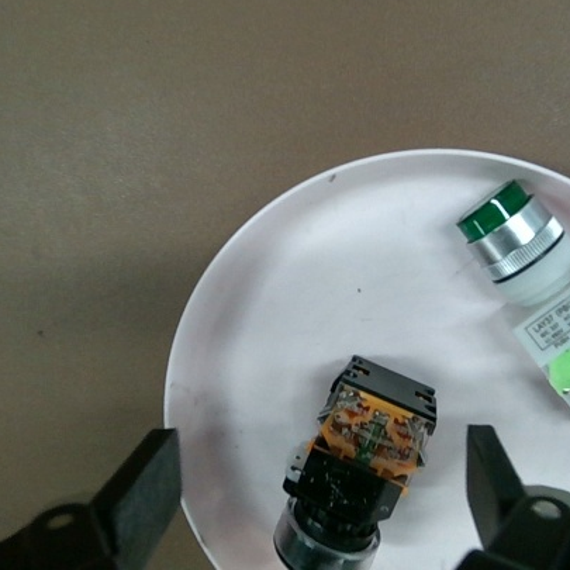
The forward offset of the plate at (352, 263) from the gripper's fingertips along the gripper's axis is 33 millimetres.
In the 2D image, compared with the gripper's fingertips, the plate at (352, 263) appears higher.
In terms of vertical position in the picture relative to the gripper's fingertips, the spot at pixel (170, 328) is further up.
